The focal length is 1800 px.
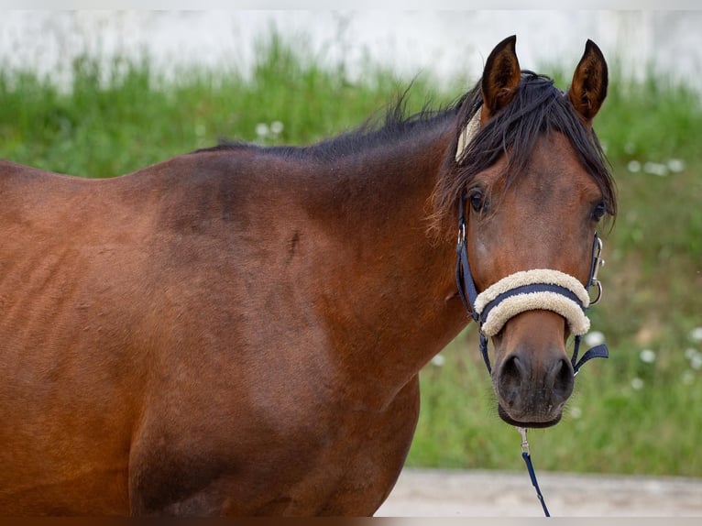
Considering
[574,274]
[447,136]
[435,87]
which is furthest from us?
[435,87]

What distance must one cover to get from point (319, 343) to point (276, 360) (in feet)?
0.68

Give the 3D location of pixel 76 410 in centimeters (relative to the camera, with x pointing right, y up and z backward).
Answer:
(-88, -48, -579)

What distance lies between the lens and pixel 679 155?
17.5 meters

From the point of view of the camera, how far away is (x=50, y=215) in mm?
6367

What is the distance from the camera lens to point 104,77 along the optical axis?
1748 cm

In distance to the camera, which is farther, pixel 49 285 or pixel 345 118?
pixel 345 118

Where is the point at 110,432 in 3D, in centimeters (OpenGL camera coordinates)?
(-77, -55, -578)

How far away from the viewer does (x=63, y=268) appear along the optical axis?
20.0 feet

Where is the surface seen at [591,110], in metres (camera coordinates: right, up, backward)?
(0.73, 0.46, -5.46)

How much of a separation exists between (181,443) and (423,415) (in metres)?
8.38

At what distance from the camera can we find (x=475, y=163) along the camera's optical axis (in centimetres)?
522

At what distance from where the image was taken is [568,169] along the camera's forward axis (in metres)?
5.07

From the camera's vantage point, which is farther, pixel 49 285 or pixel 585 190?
pixel 49 285

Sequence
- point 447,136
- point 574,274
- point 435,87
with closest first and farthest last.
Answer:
point 574,274 → point 447,136 → point 435,87

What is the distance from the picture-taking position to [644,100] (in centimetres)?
1850

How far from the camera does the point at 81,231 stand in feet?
20.3

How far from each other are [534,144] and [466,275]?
446 mm

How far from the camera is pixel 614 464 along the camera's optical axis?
13.4m

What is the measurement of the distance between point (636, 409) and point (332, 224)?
8.28 metres

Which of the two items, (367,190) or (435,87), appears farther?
(435,87)

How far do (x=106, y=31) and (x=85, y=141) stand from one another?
1.86 meters

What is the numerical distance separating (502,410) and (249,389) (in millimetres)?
883
